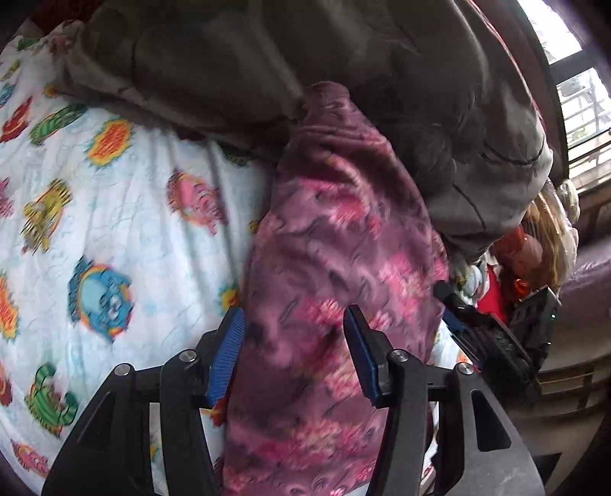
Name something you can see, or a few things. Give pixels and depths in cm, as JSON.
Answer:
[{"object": "grey blanket", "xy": [382, 57], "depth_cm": 11.8}, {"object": "cartoon-print bedsheet", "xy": [115, 237], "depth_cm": 10.7}]

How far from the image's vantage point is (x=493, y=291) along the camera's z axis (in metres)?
0.506

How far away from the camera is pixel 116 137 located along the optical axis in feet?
0.372

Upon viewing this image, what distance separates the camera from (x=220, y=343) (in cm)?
8.5

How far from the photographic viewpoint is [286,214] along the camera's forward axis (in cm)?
13.8

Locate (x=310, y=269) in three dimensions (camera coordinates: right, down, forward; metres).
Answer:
(0.007, 0.010, 0.127)

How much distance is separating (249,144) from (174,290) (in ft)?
0.386

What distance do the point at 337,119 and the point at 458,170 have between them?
0.521ft

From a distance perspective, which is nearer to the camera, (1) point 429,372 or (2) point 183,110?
(1) point 429,372

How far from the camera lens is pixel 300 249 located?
128 mm

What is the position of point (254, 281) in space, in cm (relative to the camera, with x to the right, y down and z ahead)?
(-2.4, 1.7, 13.0)

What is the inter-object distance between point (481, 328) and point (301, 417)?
18.3 centimetres

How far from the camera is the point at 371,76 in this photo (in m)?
0.129

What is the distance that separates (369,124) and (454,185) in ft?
0.447

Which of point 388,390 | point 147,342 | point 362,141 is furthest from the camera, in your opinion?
point 362,141

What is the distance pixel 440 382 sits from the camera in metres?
0.064

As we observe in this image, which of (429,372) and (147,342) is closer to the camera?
(429,372)

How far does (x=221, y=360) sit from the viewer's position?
0.261 feet
